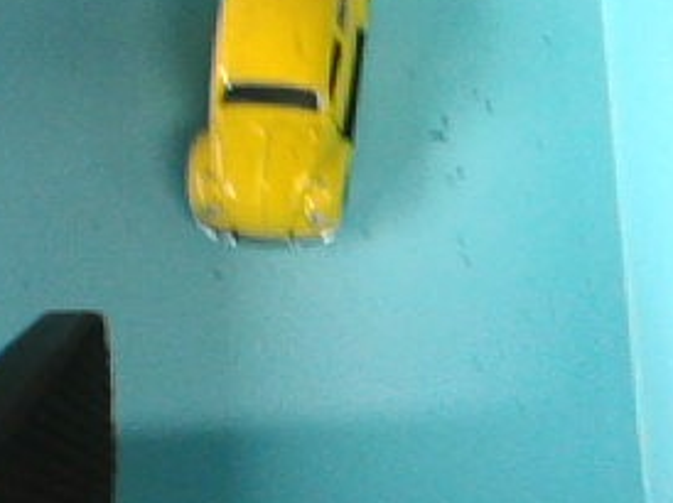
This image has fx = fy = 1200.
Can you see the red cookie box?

No.

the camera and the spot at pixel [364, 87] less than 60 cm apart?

Yes.

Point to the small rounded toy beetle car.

[283, 79]

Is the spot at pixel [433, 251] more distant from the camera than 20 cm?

Yes.

